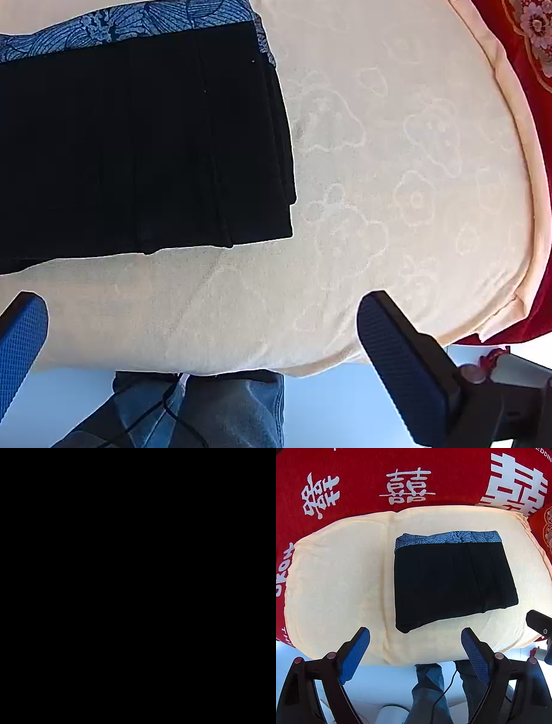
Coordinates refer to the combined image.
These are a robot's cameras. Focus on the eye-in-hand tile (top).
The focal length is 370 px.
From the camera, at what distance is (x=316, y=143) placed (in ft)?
1.091

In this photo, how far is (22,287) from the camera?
0.278 meters

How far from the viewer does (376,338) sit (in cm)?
10.3

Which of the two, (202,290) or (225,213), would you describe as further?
(202,290)

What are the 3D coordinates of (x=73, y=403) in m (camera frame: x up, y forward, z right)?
(-0.456, 0.734, -0.464)

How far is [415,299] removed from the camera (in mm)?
334

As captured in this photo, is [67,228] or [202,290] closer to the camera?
[67,228]

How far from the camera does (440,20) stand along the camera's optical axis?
0.379 m

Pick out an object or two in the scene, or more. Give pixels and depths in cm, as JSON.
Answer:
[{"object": "cream cushion", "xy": [391, 152], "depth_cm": 34.4}]

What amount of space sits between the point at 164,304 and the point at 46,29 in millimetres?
240

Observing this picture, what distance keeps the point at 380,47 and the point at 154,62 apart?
0.259 m

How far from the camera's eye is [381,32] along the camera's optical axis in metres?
0.360

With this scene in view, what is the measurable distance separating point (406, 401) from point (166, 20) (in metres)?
0.234

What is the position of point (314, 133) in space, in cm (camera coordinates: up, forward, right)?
(8.2, 33.3, 3.6)

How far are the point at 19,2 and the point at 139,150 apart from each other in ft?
1.109

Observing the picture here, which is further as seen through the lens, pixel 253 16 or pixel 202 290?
pixel 202 290

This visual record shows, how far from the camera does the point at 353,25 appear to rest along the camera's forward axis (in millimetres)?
357

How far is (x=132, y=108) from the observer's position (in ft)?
0.673
